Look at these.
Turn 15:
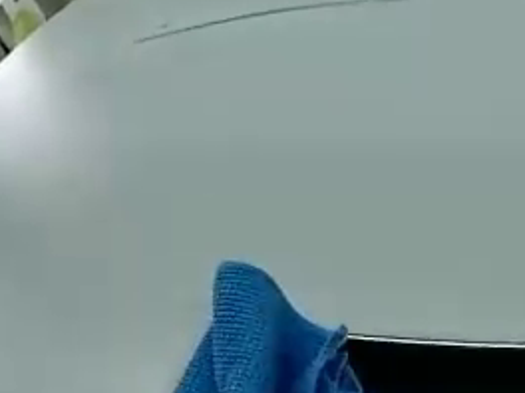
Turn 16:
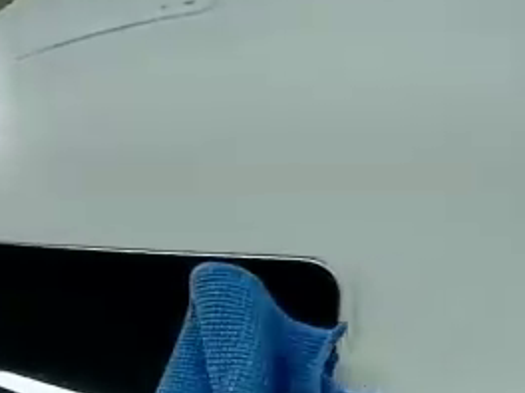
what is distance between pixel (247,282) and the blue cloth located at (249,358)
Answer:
2.6 cm
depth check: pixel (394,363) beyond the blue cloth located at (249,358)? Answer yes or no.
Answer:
Yes
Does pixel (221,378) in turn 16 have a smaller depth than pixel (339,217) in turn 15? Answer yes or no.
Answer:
Yes
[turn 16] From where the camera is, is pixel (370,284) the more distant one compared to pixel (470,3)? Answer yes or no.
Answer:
No
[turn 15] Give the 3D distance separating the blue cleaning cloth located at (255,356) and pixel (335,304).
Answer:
5.7 cm
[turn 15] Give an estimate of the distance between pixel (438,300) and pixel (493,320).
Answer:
2.4 cm
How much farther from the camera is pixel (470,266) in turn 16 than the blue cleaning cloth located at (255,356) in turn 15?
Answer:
4.7 cm
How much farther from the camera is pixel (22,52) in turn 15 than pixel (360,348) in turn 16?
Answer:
56.1 cm
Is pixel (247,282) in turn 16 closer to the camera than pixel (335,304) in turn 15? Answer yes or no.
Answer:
Yes
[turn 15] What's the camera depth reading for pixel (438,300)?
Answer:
14.8 cm
